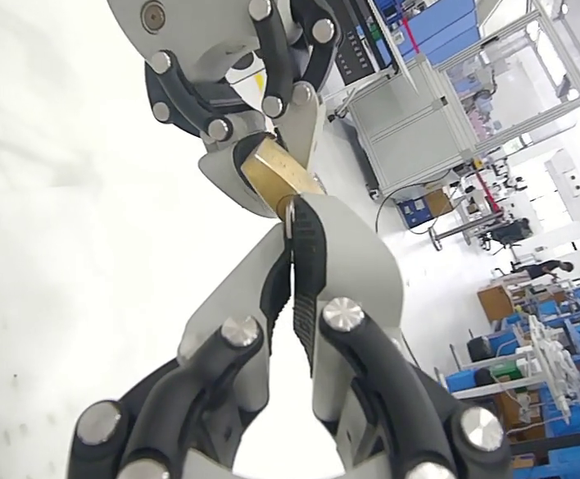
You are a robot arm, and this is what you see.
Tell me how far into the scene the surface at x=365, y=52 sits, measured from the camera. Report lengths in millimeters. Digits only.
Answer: 2925
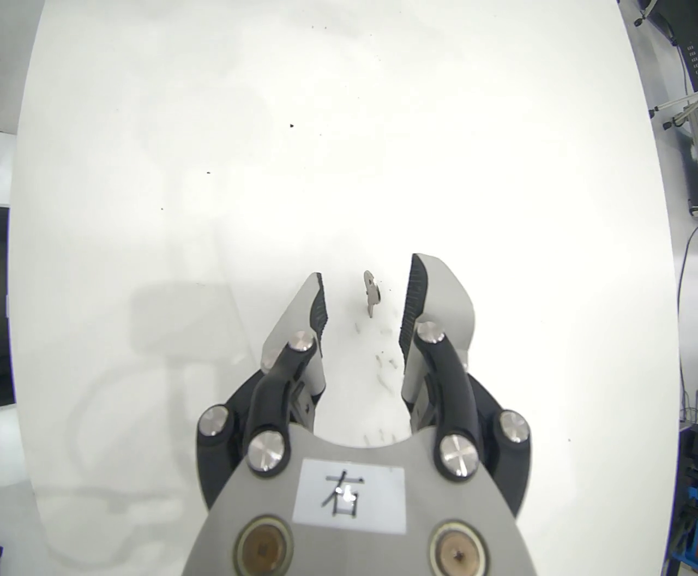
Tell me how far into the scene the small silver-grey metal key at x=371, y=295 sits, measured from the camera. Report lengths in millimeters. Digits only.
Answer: 163
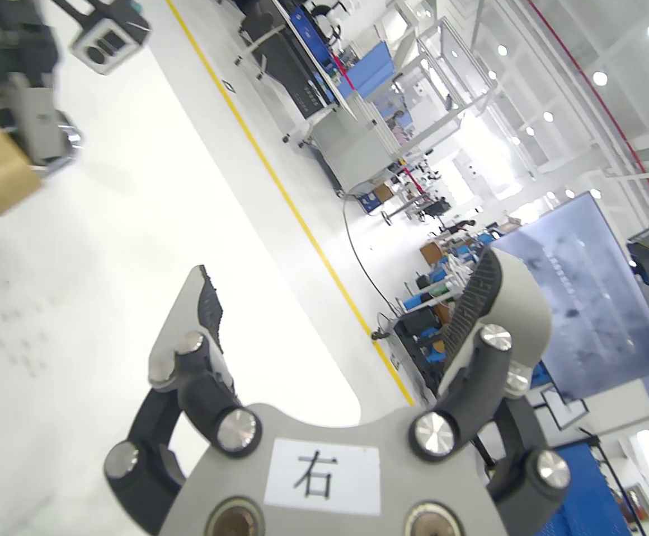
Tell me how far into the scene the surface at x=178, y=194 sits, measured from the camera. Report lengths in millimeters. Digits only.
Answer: 439
